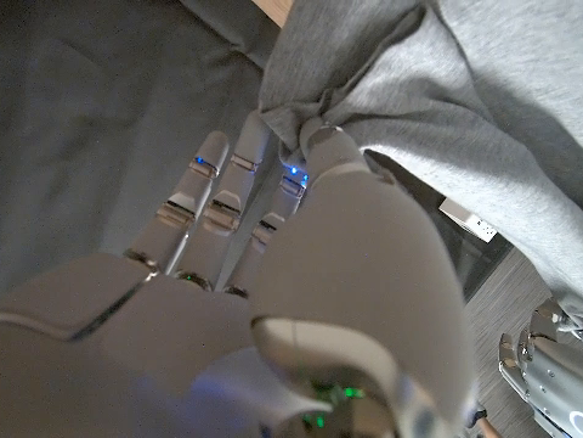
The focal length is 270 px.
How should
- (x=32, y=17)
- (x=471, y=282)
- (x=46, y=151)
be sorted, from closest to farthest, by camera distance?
(x=32, y=17) < (x=46, y=151) < (x=471, y=282)

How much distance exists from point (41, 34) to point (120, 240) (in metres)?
0.217

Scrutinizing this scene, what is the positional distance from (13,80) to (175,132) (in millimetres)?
154

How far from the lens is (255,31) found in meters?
0.320

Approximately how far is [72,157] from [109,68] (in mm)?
100

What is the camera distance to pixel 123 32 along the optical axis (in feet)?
0.853

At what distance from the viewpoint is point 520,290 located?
5.092ft

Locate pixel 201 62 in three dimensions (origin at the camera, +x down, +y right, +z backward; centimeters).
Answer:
(-16.7, -10.6, -30.5)

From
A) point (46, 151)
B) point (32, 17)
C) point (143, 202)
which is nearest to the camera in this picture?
point (32, 17)

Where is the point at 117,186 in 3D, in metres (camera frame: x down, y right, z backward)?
(-0.037, -0.218, -0.311)

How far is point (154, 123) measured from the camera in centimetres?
30.4

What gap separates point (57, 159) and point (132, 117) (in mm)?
93

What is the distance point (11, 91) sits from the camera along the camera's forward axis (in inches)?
9.21

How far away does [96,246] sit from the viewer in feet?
1.073

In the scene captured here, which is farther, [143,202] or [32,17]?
[143,202]

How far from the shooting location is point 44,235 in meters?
0.294

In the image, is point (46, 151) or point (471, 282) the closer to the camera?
point (46, 151)

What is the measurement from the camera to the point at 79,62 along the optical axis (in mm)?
252

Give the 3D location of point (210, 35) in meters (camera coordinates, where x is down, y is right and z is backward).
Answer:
(-0.191, -0.093, -0.299)

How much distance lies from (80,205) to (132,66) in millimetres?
163

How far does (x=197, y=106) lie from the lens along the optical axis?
1.050ft

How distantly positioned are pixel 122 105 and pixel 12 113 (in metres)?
0.102
